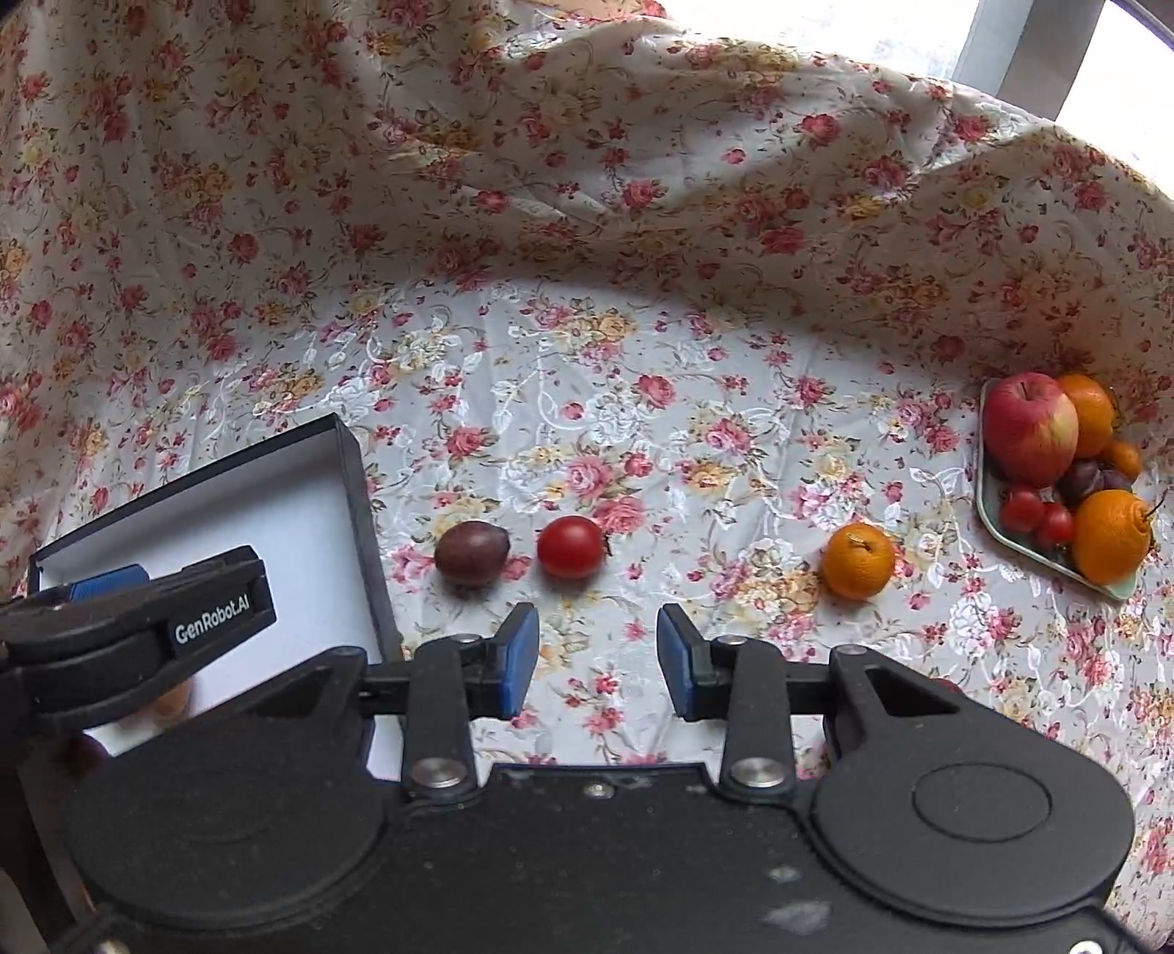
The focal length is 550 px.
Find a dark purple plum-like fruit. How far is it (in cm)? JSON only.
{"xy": [472, 550], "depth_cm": 27.6}
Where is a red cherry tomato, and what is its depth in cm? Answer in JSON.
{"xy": [571, 547], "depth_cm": 27.9}
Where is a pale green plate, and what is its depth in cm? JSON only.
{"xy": [1058, 562], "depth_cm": 28.5}
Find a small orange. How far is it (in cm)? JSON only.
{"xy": [858, 562], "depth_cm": 26.6}
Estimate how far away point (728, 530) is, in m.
0.31
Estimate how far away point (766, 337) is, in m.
0.37
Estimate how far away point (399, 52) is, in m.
0.28
